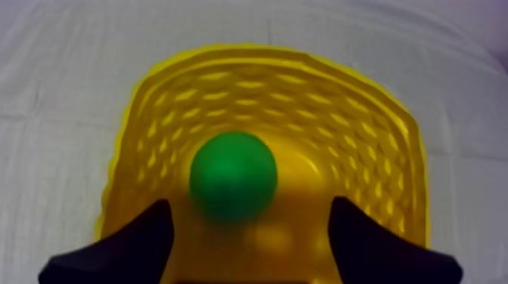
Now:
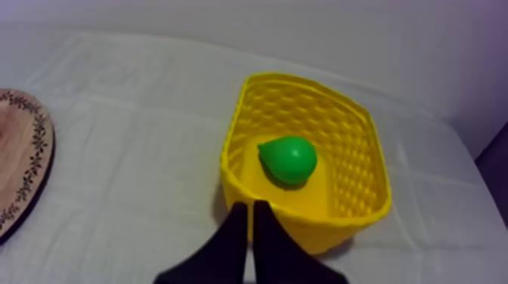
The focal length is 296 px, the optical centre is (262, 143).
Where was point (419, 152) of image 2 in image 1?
[466, 119]
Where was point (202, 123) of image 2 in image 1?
[114, 126]
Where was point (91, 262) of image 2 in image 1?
out of view
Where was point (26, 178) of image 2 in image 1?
out of view
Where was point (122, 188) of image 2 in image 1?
[21, 268]
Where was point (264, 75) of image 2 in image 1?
[182, 59]
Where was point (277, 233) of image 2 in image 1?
on the gripper
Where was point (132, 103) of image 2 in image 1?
[19, 109]
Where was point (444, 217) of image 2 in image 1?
[484, 231]
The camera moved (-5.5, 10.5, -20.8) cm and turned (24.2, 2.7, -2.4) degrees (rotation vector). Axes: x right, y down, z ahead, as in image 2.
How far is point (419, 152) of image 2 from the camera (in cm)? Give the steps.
Match in image 1: (466, 119)
Lens distortion: too large to triangulate
Estimated depth ~ 54.3 cm
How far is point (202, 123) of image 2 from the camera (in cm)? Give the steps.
Match in image 1: (114, 126)
Lens distortion: too large to triangulate
Estimated depth ~ 42.4 cm
